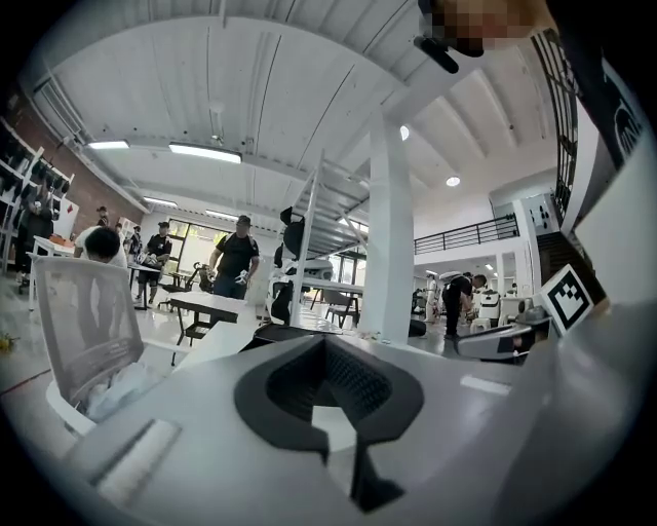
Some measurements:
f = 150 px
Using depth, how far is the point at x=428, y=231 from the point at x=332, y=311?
~6.542 m.

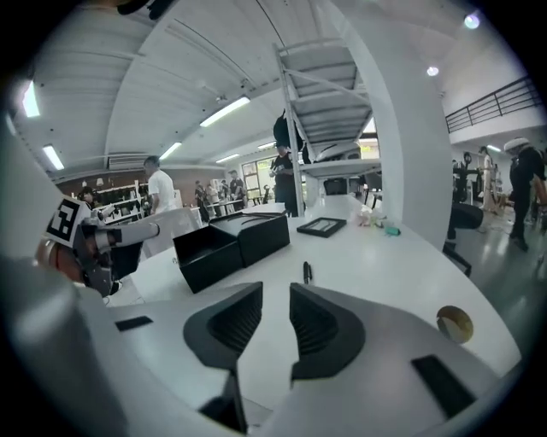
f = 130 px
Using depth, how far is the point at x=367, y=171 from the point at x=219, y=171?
~5.667 m.

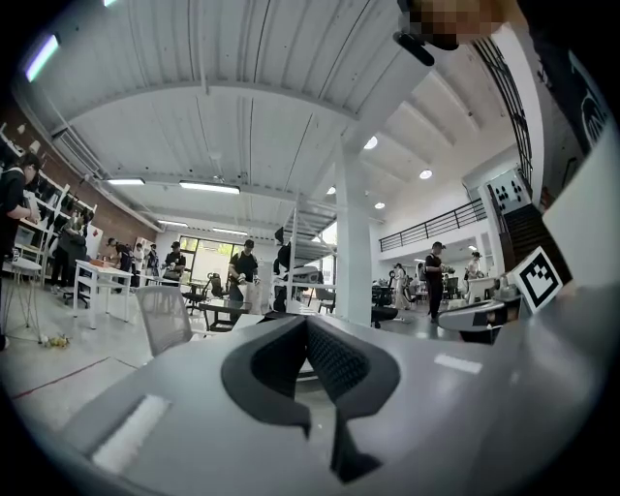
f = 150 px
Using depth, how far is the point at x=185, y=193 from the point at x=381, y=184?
~6.895 m.

